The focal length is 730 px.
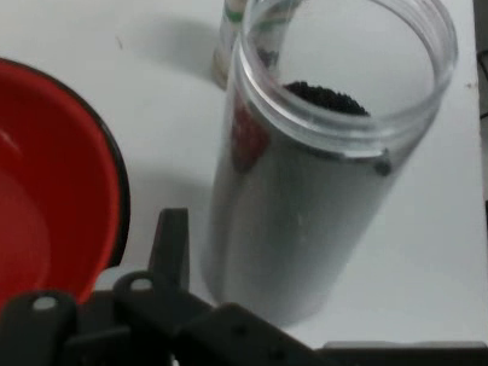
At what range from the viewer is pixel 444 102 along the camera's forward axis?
0.419 m

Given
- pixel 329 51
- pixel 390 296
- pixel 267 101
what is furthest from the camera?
pixel 390 296

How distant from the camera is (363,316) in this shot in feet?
1.163

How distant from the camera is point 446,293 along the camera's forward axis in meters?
0.364

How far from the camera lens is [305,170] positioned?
0.706ft

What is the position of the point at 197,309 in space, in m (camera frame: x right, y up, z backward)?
(-0.008, -0.022, -0.130)

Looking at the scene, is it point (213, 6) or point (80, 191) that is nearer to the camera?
point (80, 191)

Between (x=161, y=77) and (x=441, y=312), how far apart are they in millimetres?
192

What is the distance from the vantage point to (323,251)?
27.0cm

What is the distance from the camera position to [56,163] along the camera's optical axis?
33.8 cm

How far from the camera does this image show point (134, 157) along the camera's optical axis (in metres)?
0.381

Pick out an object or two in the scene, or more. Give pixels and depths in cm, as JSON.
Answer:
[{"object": "jar", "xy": [328, 184], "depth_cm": 21.9}]

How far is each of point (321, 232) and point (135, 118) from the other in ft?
0.563

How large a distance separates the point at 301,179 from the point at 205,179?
164 mm

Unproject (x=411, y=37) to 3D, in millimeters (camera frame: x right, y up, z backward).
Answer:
(50, 44, -219)

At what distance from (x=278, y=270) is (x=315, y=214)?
0.053m

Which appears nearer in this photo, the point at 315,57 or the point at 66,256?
the point at 315,57

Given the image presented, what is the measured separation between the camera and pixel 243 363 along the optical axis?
0.350ft
